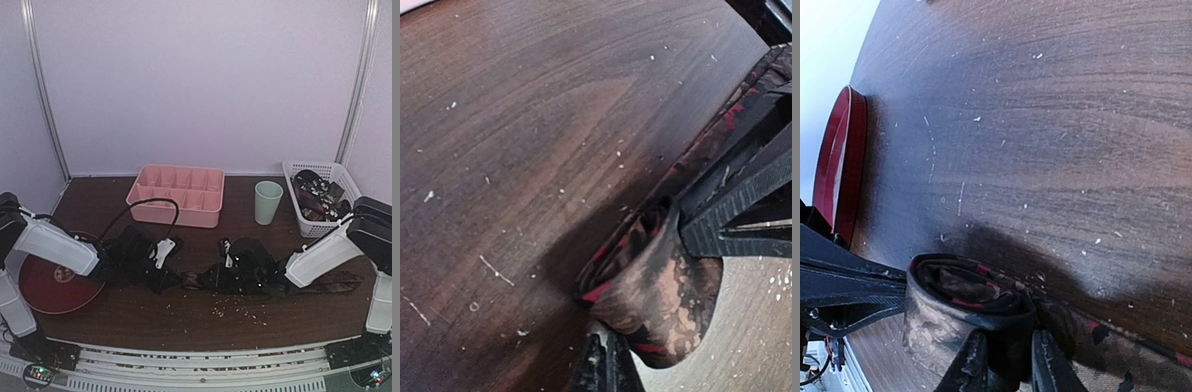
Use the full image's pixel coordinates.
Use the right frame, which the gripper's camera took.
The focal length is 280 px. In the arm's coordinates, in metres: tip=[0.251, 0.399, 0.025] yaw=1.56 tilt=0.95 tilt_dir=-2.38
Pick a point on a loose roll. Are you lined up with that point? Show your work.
Loose roll: pixel (954, 314)
Where the gripper would land if lowered vertically: (1009, 343)
Error right in the image ≈ -0.007 m
Error up in the image ≈ 0.013 m
Image right, in the arm's axes = (cos(yaw), sin(yaw)) = (cos(1.56), sin(1.56)) = (0.011, 1.000)
Image up, in the arm's axes = (-sin(yaw), cos(yaw)) = (-1.000, 0.011)
Move = error right × image right + error up × image up = -0.007 × (0.011, 1.000) + 0.013 × (-1.000, 0.011) = (-0.013, -0.007) m
New position = tip + move = (0.251, 0.399) + (-0.013, -0.007) = (0.238, 0.392) m
Distance to move = √((-0.013)² + (-0.007)²) = 0.015 m
Lined up (within 0.02 m)? 0.015 < 0.02, so yes
